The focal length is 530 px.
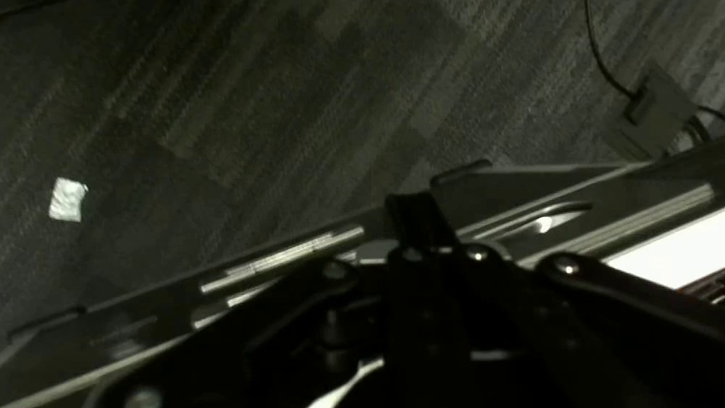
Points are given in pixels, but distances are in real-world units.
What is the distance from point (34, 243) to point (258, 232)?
0.38 m

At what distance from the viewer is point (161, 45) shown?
0.94m

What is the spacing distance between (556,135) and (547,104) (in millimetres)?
66

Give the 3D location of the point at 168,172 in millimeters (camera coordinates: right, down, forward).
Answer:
(-351, -56, 947)

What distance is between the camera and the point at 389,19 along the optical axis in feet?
3.43

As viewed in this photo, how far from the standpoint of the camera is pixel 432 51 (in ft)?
3.50

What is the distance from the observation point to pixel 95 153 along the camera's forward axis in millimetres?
916

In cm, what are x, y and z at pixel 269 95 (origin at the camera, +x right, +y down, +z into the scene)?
(-17.5, -20.3, 99.1)

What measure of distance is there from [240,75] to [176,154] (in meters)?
0.19

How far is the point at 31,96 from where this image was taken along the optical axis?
0.89 meters

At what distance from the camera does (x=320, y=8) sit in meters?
1.01

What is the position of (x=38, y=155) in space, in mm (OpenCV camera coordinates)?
(-557, -84, 892)

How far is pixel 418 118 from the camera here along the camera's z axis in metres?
1.06

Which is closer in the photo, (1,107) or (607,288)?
(607,288)

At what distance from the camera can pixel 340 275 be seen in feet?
0.39

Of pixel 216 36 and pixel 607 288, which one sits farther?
pixel 216 36

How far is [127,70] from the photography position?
930 millimetres

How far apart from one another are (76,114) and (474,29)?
76.7 cm

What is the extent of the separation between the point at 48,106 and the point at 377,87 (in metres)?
0.59

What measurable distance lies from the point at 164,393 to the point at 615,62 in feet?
4.16

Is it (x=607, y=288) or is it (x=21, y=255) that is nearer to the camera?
(x=607, y=288)
